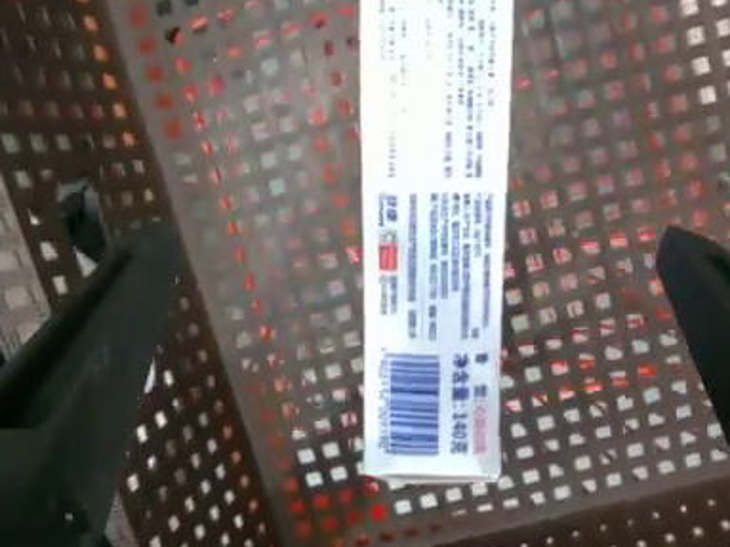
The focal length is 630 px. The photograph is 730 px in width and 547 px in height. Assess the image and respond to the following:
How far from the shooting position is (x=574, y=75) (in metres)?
0.234

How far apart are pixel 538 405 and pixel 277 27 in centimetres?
18.6

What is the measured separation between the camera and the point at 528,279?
0.248m

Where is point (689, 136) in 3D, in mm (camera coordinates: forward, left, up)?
(236, -126, 53)

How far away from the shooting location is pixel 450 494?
268 mm

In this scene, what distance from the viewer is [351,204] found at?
0.249 m

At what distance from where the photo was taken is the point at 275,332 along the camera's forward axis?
10.24 inches

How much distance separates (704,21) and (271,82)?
16.6 cm

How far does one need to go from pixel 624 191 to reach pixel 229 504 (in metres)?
0.198

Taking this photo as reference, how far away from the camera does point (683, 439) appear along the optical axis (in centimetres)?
25.8

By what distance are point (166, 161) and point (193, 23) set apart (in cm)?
5.5

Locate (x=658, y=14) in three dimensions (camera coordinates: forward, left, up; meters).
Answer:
(0.229, -0.111, 0.098)

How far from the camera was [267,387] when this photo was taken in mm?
264

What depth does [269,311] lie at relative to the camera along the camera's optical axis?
25.9 cm

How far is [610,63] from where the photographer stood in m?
0.233

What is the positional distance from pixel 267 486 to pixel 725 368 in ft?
0.709

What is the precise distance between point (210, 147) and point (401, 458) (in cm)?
14.1

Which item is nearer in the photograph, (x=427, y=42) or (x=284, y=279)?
(x=427, y=42)

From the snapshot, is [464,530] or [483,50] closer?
[483,50]

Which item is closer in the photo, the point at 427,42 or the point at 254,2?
the point at 427,42

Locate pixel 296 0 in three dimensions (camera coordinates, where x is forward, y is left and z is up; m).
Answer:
(0.240, 0.027, 0.106)
